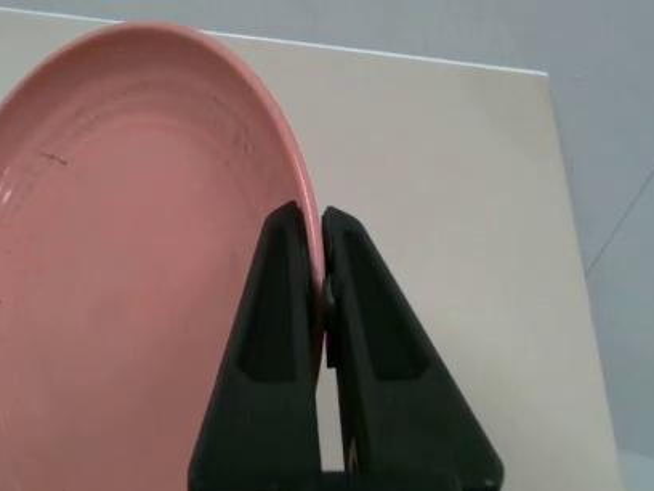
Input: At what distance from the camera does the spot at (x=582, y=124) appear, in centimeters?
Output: About 63.7 cm
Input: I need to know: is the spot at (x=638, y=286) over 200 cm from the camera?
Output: Nope
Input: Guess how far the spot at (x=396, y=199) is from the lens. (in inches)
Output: About 17.5 in
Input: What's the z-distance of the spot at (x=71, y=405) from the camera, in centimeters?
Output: About 15.7 cm
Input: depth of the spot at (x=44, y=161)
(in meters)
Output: About 0.168 m
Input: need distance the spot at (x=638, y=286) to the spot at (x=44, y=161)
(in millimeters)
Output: About 835 mm
